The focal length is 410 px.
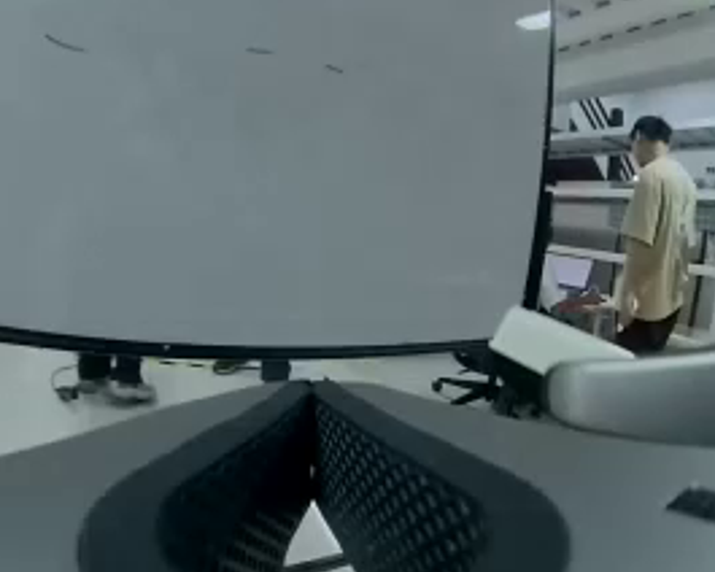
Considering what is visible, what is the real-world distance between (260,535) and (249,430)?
28 millimetres

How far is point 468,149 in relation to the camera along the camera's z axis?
2.235 ft

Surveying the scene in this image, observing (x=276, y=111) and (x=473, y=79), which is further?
(x=473, y=79)

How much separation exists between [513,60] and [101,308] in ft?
2.73

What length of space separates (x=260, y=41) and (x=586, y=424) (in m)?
0.52

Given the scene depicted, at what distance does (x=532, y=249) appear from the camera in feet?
2.76

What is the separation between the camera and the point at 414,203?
2.093 ft

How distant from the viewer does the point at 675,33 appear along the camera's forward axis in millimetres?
2617

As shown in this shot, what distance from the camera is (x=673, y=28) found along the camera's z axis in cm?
259.6

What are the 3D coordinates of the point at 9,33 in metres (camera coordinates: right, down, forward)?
(-0.381, -0.253, 0.292)

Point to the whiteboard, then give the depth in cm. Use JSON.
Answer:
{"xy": [187, 87], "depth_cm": 41.6}

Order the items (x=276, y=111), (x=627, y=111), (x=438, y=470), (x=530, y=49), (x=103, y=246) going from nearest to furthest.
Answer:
(x=438, y=470)
(x=103, y=246)
(x=276, y=111)
(x=530, y=49)
(x=627, y=111)

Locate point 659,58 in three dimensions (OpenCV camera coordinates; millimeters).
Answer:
(2763, -1848, 2814)

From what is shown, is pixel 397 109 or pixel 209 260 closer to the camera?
pixel 209 260

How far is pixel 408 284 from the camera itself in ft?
2.19

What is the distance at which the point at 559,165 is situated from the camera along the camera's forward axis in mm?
5185

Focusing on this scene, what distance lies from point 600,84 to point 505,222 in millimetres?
3922

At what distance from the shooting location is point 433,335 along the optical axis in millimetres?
725
